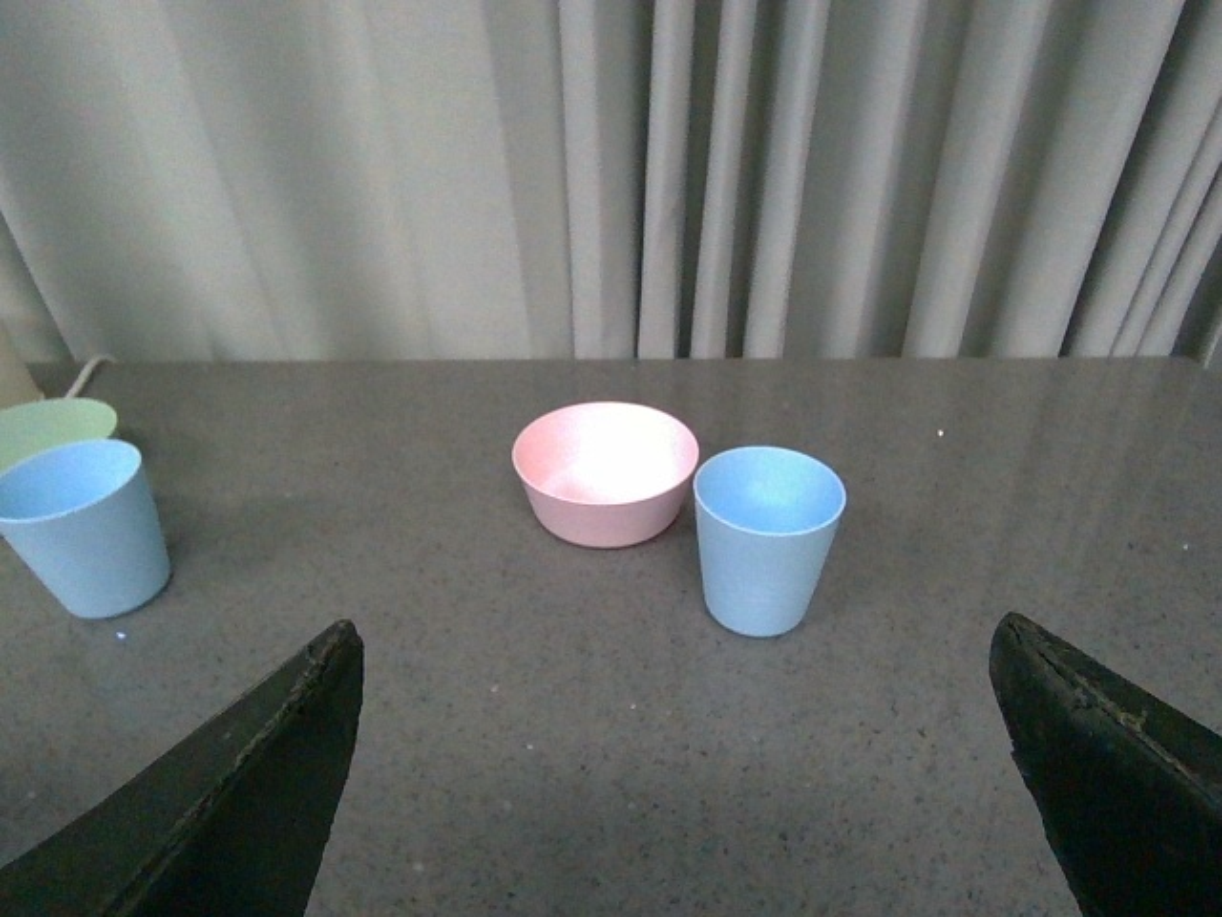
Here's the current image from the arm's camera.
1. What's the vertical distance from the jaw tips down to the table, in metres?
0.233 m
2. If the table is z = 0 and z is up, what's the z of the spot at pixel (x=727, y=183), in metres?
0.165 m
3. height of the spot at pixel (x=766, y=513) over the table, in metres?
0.049 m
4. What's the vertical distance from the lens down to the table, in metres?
0.307 m
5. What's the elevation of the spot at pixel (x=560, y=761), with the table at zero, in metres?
0.000 m
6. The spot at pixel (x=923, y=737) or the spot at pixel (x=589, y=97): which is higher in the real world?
The spot at pixel (x=589, y=97)
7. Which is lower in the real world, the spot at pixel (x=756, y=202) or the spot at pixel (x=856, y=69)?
The spot at pixel (x=756, y=202)
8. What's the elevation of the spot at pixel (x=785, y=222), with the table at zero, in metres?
0.134 m
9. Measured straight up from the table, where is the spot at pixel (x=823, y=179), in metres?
0.164 m
